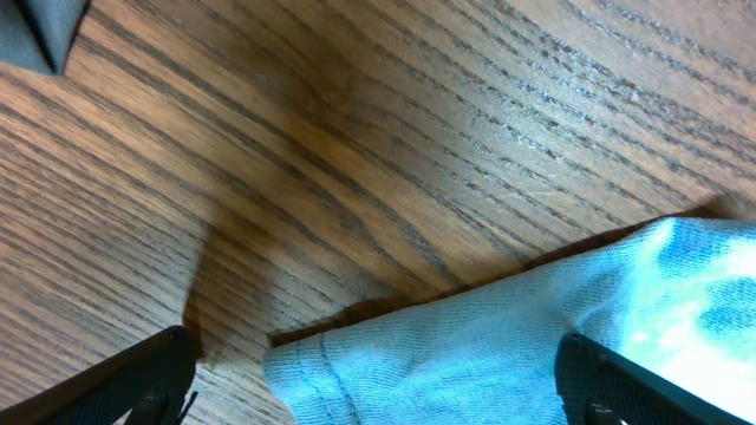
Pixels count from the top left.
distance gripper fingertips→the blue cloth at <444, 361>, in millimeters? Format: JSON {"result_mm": 17}
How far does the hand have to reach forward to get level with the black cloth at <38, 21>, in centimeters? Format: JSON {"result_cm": 1.0}
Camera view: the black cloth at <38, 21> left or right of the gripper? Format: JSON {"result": "left"}
